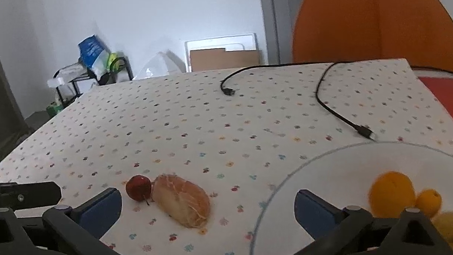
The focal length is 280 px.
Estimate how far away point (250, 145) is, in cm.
31.8
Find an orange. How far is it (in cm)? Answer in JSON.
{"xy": [392, 195], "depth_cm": 16.9}
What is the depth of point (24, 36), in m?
2.087
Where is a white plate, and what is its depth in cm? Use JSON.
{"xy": [340, 162], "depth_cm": 21.4}
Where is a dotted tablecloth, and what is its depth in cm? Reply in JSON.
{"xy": [199, 117], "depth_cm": 40.1}
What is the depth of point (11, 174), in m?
0.358
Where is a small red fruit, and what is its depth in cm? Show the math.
Position in the image: (138, 188)
Edge pixels: (137, 202), (139, 174)
Span in the image = √((139 − 137)² + (202 − 174)²) = 28 px
Actual span ≈ 2.8 cm
Distance = focal length × actual span ÷ span in the image = 280 × 2.8 ÷ 28 = 28.0 cm
